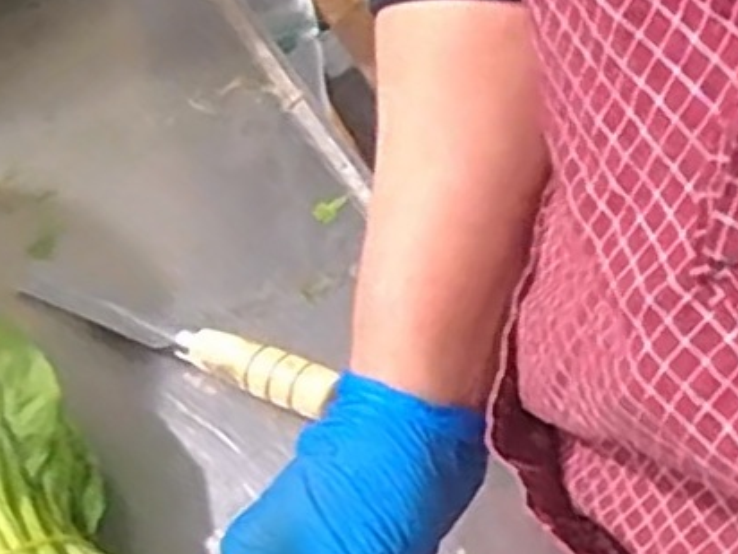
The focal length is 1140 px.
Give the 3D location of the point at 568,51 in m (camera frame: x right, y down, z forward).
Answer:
(0.045, -0.050, 0.254)

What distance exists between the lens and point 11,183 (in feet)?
2.399

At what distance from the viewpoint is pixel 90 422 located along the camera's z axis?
58.7 centimetres

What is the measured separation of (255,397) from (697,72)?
0.397m

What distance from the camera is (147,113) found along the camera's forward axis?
0.772 meters

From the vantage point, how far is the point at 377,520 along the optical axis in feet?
1.214

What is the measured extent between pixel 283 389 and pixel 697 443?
0.360 meters

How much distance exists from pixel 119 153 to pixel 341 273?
184 mm

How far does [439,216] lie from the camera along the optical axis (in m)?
0.393

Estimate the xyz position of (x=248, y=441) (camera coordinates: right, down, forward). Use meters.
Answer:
(-0.058, 0.082, 0.580)

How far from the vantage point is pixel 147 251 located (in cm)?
67.4

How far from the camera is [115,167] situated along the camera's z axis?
2.389ft

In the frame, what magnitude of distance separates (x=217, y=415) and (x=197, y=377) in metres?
0.026

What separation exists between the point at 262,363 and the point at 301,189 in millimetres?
155

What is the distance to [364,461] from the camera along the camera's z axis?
0.378 m

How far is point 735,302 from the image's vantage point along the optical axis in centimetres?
21.1

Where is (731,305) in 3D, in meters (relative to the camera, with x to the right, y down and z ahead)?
(0.070, 0.005, 0.213)
